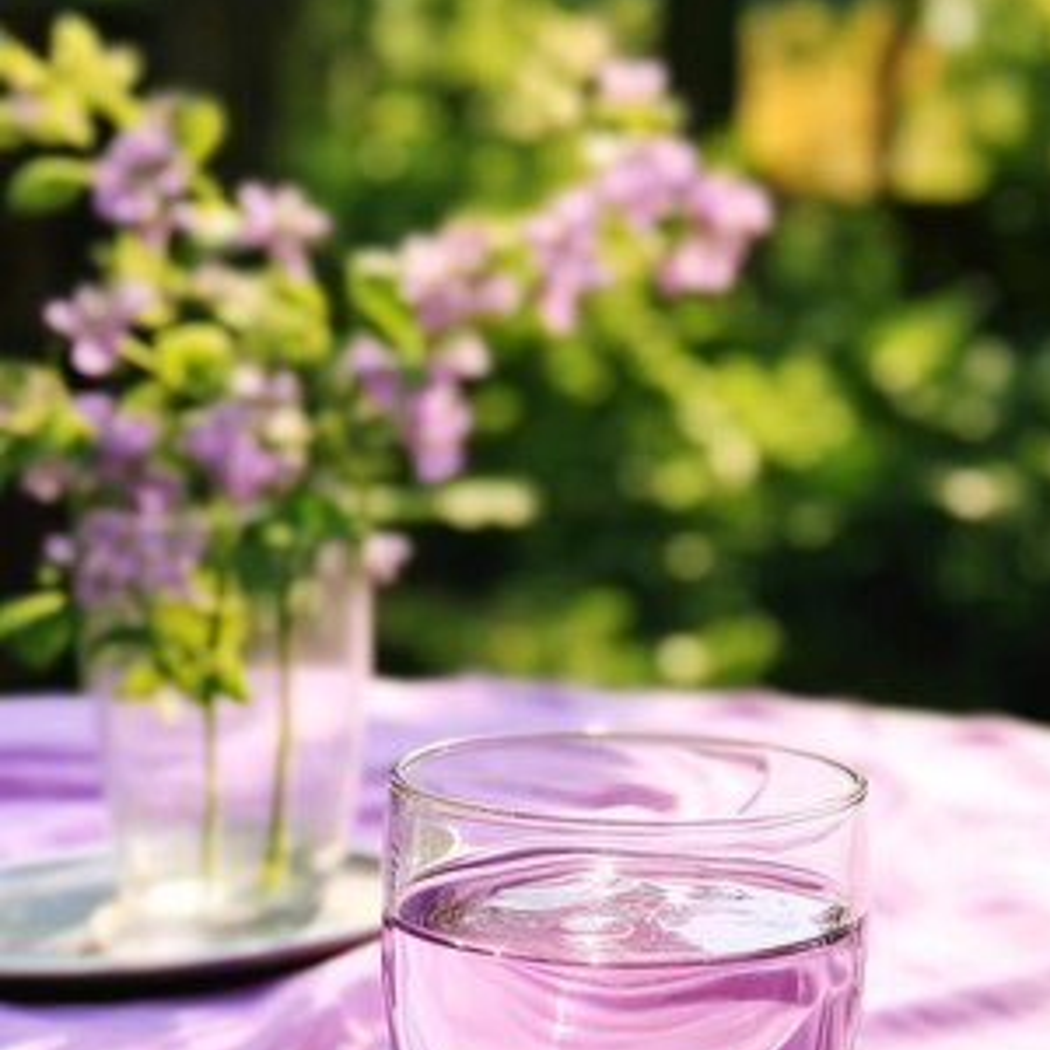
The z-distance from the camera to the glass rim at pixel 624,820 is 0.707 meters.
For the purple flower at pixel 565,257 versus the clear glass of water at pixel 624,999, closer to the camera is the clear glass of water.
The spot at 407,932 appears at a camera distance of 0.735 meters.
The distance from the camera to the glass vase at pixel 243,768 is 0.987 meters.
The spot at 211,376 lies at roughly 0.957 meters from the camera.
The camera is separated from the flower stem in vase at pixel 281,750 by 0.988 meters.
